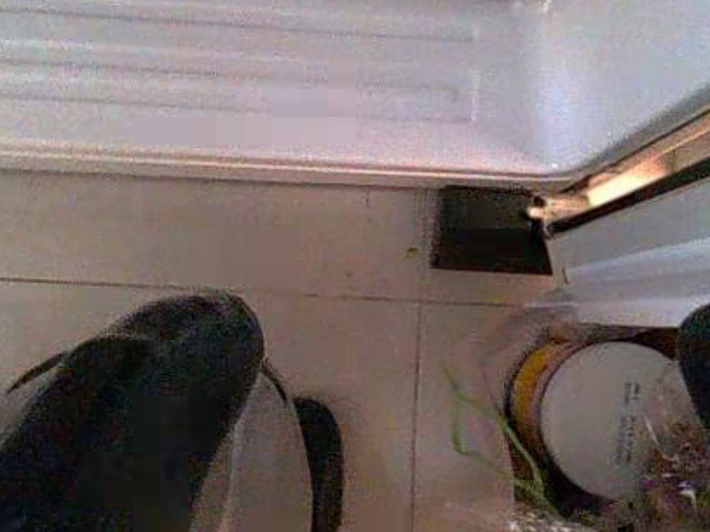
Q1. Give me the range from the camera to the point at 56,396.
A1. 68 mm.

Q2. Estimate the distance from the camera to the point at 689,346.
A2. 100 mm.

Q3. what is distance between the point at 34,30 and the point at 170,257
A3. 184 mm.

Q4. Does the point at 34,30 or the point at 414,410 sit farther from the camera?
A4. The point at 414,410.

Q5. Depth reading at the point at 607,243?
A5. 384 mm.

